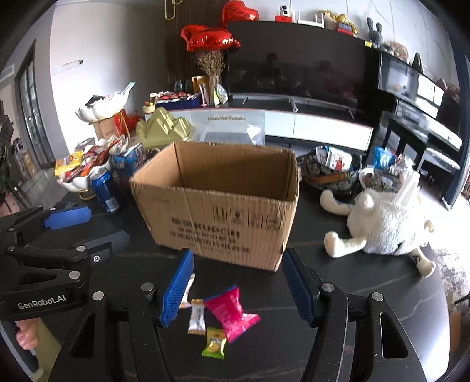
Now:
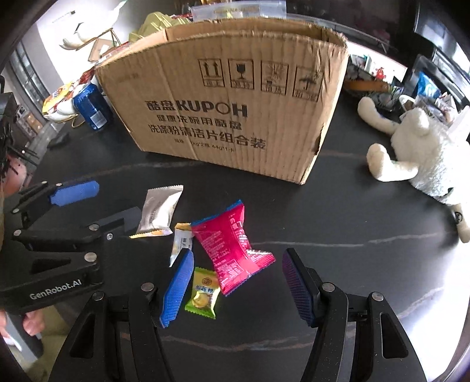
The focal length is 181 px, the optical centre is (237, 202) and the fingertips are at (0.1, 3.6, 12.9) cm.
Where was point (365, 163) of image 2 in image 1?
[323, 247]
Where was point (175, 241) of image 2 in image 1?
[193, 311]
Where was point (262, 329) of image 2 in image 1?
[257, 363]
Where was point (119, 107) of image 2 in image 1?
[147, 214]
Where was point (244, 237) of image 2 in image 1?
[240, 307]
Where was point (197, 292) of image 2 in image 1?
[211, 342]
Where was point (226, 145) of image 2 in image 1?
[225, 250]
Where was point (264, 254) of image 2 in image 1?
[253, 316]
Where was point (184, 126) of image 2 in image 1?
[197, 237]
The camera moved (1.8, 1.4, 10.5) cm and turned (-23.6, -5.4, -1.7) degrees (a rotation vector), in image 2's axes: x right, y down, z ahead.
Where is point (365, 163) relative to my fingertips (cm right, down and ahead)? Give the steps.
Same point in image 1: (323, 247)
Lens distortion: too large to triangulate
Depth ≈ 20.4 cm
Right of the camera ≈ 17.9 cm
Down from the camera ≈ -5.4 cm
From the fingertips = (right, down, depth) − fingertips = (17.9, -5.4, 20.4) − (0.1, 3.6, 12.9) = (17.8, -9.0, 7.5) cm
If I closed now, would that point be between the fingertips? no
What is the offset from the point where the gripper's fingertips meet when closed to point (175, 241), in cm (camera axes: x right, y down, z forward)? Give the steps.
Same point in image 1: (193, 311)
Lens distortion: too large to triangulate
Depth ≈ 17.3 cm
Right of the camera ≈ -6.3 cm
Down from the camera ≈ 4.0 cm
From the fingertips = (right, down, depth) − fingertips = (-6.3, 4.0, 17.3) − (0.1, 3.6, 12.9) = (-6.4, 0.4, 4.4) cm
If I closed now, would that point be between the fingertips? no
